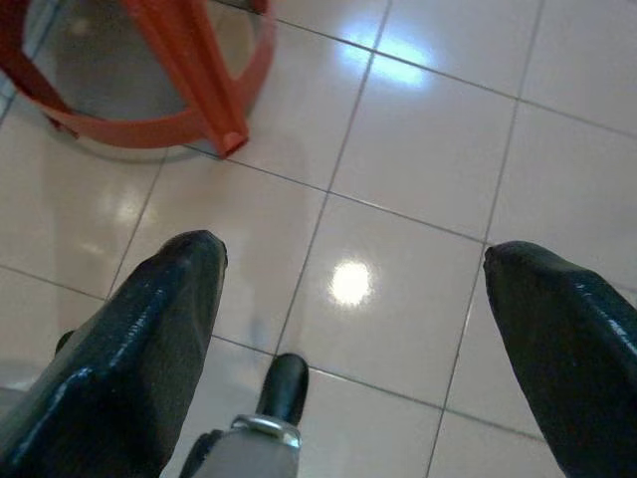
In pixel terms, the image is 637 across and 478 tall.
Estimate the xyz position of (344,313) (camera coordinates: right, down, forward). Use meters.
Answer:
(0.043, 0.132, 0.683)

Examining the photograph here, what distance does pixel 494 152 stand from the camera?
768mm

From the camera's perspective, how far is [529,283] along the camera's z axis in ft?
0.263

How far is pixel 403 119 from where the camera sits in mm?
768

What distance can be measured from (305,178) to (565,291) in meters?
0.670

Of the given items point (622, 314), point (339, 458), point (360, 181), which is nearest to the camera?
point (622, 314)

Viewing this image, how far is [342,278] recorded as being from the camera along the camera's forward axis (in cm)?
69.5

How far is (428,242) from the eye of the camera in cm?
71.8

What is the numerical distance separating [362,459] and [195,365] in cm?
65.6

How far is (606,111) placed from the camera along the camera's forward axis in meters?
0.816

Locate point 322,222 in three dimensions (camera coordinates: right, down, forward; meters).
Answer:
(0.006, -0.021, 0.713)

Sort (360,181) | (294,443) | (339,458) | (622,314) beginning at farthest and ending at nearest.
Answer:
(360,181), (339,458), (294,443), (622,314)

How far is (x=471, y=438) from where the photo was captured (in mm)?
659

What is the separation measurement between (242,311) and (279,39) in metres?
0.526

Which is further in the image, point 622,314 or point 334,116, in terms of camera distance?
point 334,116

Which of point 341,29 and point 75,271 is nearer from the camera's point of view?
point 75,271

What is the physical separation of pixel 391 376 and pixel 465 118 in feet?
1.638

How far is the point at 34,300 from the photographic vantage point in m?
0.652

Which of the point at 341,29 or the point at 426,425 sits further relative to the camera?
the point at 341,29

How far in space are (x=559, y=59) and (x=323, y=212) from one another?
1.946 feet

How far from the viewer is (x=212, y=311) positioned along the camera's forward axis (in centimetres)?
9.2

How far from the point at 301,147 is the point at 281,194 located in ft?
0.317

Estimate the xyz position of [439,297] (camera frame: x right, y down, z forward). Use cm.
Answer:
(20.7, 10.8, 69.9)
